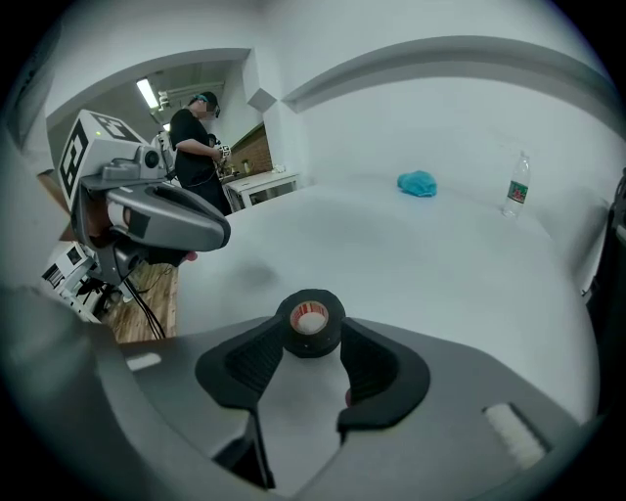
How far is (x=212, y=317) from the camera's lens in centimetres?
16.9

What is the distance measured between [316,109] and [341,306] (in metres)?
1.463

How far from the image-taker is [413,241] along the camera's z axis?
250mm

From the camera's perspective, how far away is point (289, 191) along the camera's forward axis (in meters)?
1.596

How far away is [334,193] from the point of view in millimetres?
557

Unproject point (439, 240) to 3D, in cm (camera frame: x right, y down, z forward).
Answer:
(24.5, -1.2, 23.8)

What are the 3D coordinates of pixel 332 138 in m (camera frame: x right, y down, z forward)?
(0.143, -0.859, 1.022)

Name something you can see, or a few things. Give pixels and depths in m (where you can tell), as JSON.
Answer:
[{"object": "tape roll", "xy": [311, 321], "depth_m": 0.148}, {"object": "teal cloth", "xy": [418, 183], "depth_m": 0.434}, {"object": "small water bottle", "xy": [515, 186]}, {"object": "person", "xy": [199, 137]}]

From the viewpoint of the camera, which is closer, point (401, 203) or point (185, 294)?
point (185, 294)

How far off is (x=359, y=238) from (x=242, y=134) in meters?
3.034

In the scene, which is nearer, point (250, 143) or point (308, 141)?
point (308, 141)

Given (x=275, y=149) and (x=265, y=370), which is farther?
(x=275, y=149)

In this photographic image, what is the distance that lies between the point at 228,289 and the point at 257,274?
0.053 m

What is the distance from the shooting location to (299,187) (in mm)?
1337

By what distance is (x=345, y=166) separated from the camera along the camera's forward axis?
1.059m

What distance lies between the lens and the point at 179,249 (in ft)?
0.293

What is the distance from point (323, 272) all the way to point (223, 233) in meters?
0.151

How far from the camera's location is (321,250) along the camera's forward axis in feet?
0.867
